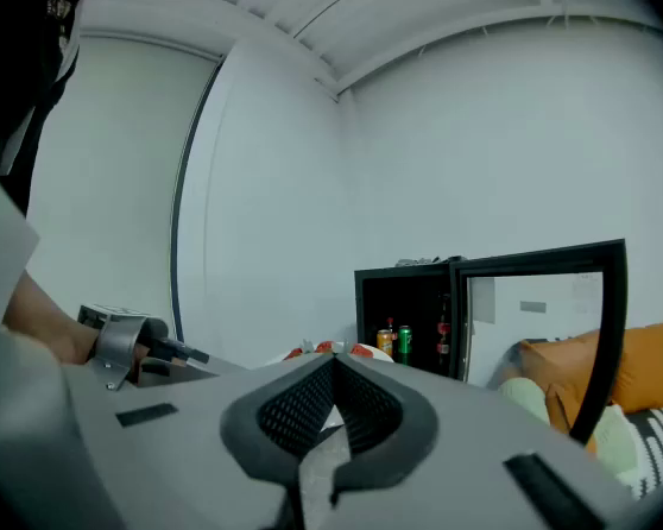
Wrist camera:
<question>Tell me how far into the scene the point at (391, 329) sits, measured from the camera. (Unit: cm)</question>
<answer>It's roughly 69.8 centimetres from the lens.</answer>
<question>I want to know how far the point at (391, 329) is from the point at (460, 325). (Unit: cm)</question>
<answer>Approximately 33.9 centimetres.</answer>
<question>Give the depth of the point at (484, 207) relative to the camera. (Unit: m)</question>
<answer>The depth is 0.674 metres.</answer>
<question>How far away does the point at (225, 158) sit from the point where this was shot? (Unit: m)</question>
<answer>0.641 metres from the camera.</answer>
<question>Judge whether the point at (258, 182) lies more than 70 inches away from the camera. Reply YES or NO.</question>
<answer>NO.</answer>
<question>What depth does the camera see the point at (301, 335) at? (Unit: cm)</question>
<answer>80.6 centimetres.</answer>
